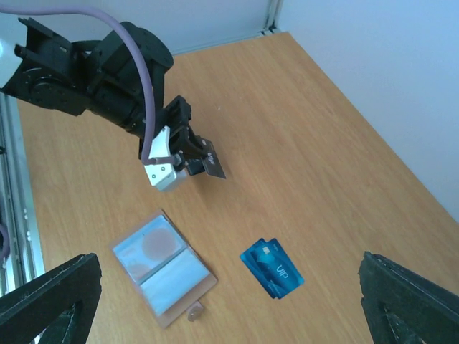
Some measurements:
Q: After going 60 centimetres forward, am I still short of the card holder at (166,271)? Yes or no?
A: no
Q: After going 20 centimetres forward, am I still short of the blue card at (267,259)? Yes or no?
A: yes
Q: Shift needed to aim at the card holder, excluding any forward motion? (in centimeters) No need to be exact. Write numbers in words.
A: left ten centimetres / down twenty-six centimetres
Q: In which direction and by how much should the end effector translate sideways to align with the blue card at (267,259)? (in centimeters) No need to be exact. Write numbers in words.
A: right six centimetres
